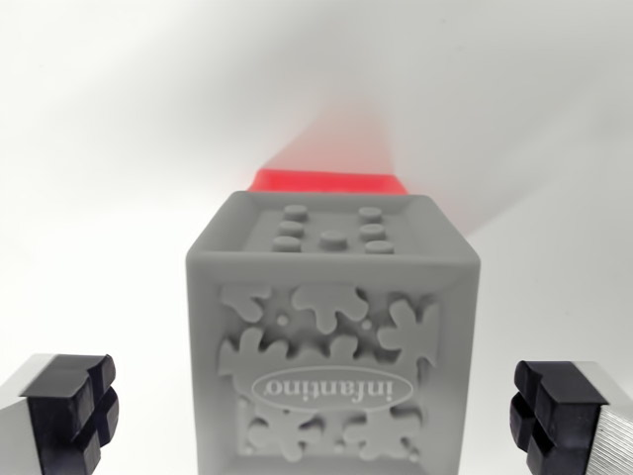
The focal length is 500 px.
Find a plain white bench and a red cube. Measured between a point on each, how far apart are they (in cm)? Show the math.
Plain white bench: at (109, 148), depth ≈ 19.3 cm
Red cube: at (326, 182), depth ≈ 18.5 cm
Offset across the image ≈ 8.4 cm
Depth offset = 19.3 − 18.5 = 0.8 cm
Straight-line distance = √(offset across the image² + depth offset²) = √(8.4² + 0.8²) = 8.4 cm
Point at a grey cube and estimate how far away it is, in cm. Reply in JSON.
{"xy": [331, 336], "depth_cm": 10.2}
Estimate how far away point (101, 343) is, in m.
0.218
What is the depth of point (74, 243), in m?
0.205
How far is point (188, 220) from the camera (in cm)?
20.1
